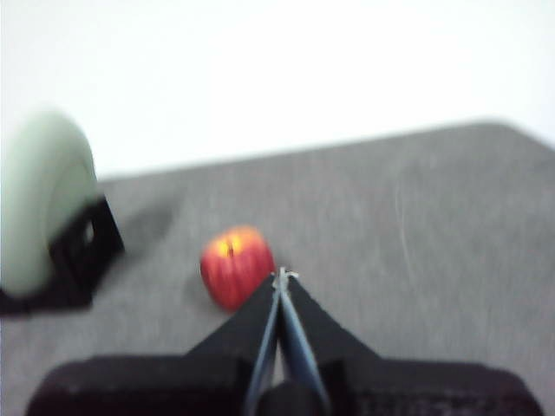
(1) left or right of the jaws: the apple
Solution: Left.
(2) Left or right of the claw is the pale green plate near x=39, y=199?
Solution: Left.
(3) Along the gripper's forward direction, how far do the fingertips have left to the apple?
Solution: 20.7 centimeters.
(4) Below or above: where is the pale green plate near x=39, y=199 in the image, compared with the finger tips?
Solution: Above.
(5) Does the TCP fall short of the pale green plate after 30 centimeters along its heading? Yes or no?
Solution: No.
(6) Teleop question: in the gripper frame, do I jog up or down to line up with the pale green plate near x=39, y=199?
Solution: Down.
